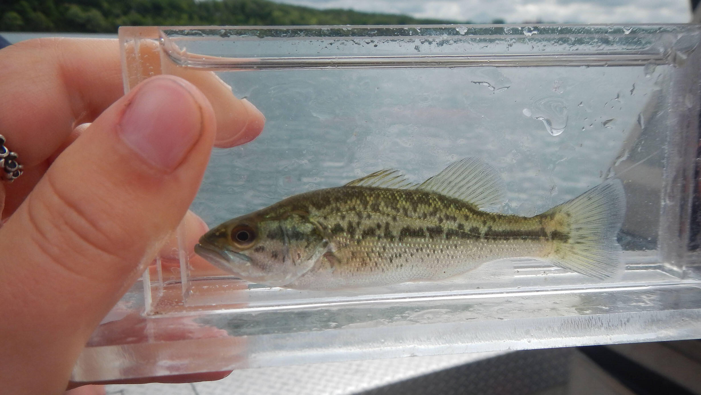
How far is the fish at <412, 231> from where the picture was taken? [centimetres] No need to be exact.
10 centimetres
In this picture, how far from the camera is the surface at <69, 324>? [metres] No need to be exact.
0.08 metres
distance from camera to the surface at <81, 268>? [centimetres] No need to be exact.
8 centimetres
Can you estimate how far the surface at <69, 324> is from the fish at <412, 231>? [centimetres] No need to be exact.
6 centimetres
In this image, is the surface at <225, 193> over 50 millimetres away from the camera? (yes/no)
yes
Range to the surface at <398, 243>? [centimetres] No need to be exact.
10 centimetres
